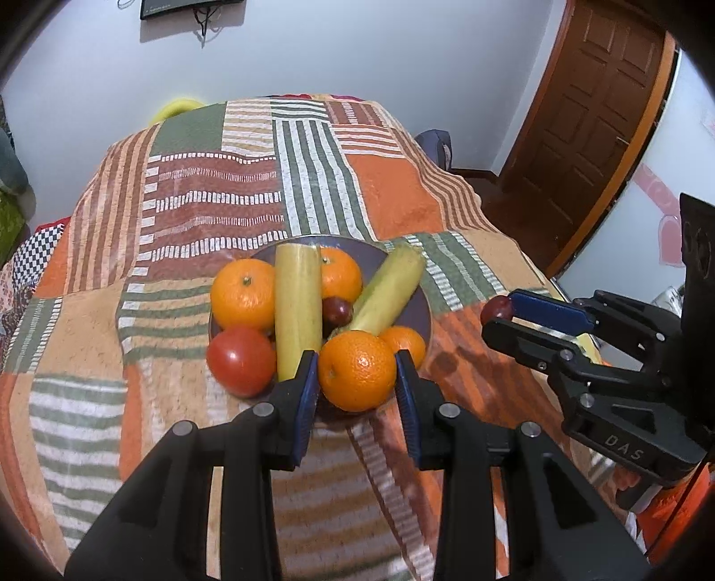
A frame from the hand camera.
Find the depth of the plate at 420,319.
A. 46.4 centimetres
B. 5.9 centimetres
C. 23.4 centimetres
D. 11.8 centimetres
C. 23.4 centimetres
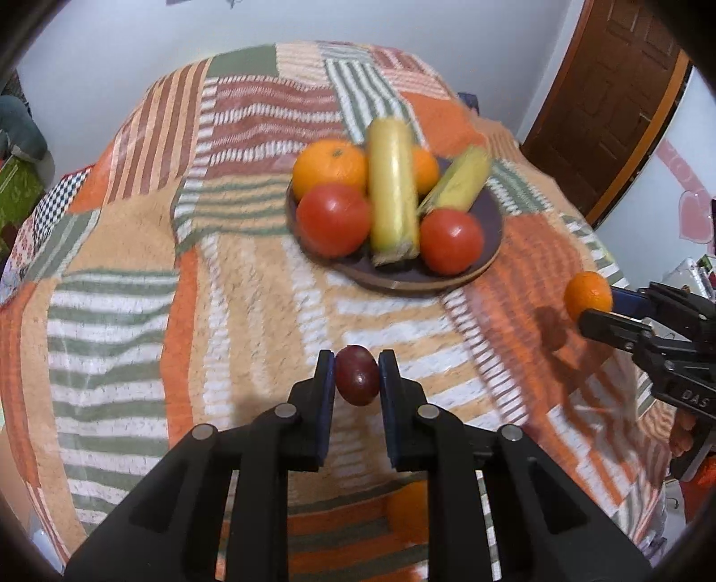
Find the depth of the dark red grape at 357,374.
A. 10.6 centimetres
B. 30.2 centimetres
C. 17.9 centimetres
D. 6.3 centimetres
A. 10.6 centimetres
